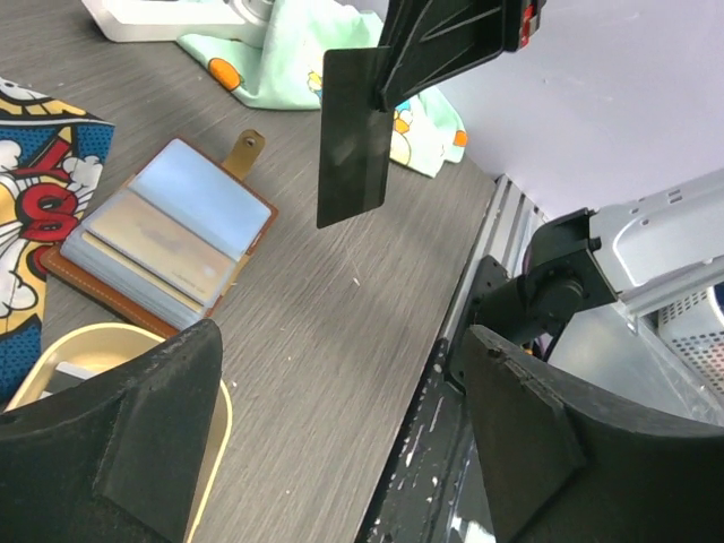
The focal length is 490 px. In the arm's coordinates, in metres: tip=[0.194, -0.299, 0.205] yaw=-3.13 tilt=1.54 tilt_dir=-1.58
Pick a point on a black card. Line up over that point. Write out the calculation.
Black card: at (355, 136)
Spot straight below the gripper: (161, 479)
Offset right in the picture ≈ 0.015 m
Offset up in the picture ≈ 0.124 m
Picture right, in the arm's axes = (cos(yaw), sin(yaw)) = (cos(-3.13), sin(-3.13)) = (-1.000, -0.012)
Picture up, in the arm's axes = (-sin(yaw), cos(yaw)) = (0.012, -1.000)
Move = offset right * picture right + offset up * picture up = 0.015 * (-1.000, -0.012) + 0.124 * (0.012, -1.000) = (-0.014, -0.124) m
New position = tip + move = (0.194, -0.299) + (-0.014, -0.124) = (0.180, -0.423) m
Length of the move = sqrt((-0.014)^2 + (-0.124)^2) = 0.125 m
Lined up to begin with (within 0.02 m)? 0.125 >= 0.02, so no
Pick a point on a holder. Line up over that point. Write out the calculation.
Holder: at (163, 232)
Spot straight below the gripper: (161, 479)
Offset right in the picture ≈ -0.040 m
Offset up in the picture ≈ 0.150 m
Picture right, in the arm's axes = (cos(yaw), sin(yaw)) = (cos(-3.13), sin(-3.13)) = (-1.000, -0.012)
Picture up, in the arm's axes = (-sin(yaw), cos(yaw)) = (0.012, -1.000)
Move = offset right * picture right + offset up * picture up = -0.040 * (-1.000, -0.012) + 0.150 * (0.012, -1.000) = (0.042, -0.150) m
New position = tip + move = (0.194, -0.299) + (0.042, -0.150) = (0.236, -0.449) m
Length of the move = sqrt(0.042^2 + (-0.150)^2) = 0.156 m
Lined up to begin with (within 0.02 m)? 0.156 >= 0.02, so no
